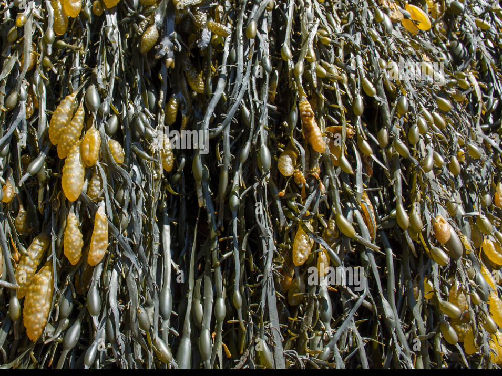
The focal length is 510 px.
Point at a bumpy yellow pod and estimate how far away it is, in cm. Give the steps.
Location: (38, 302)
Opposite edges: (31, 340), (46, 264)
Apparent span = √((46 − 31)² + (340 − 264)²) = 77 px
Physical span ≈ 3.9 cm
Distance = focal length × physical span / apparent span = 510 × 3.9 / 77 = 25.8 cm
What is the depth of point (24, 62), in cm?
27.8
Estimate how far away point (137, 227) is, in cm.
27.6
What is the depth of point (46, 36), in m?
0.28
